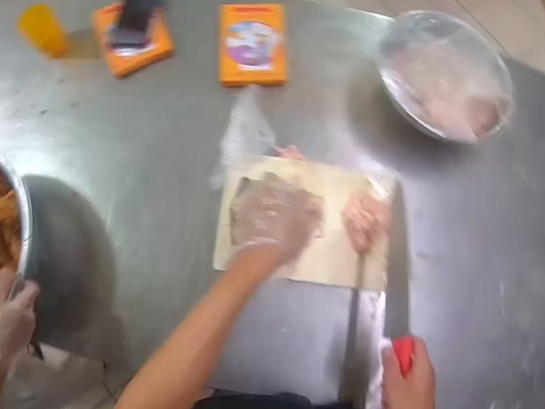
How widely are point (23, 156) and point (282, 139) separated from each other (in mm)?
518

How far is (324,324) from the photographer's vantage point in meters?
0.66

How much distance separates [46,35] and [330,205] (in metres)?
0.67

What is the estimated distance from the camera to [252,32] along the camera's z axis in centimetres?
76.1

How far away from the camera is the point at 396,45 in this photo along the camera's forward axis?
68.6 centimetres

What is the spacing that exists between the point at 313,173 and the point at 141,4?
0.52 metres

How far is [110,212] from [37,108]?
299 mm

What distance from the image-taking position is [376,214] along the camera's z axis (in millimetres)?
681

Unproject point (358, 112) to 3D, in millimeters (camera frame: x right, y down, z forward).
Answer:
(162, -177, 757)

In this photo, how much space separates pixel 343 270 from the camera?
677 mm

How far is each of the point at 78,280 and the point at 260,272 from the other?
405mm

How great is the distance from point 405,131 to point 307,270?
34.2 cm

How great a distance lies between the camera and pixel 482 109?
0.67m

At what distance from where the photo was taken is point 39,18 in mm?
663

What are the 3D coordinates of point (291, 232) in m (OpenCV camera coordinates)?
(0.022, 0.033, 0.486)

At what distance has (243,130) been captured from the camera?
27.63 inches

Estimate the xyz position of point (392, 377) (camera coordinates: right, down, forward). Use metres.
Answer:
(0.161, 0.225, 0.494)

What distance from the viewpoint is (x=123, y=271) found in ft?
2.19
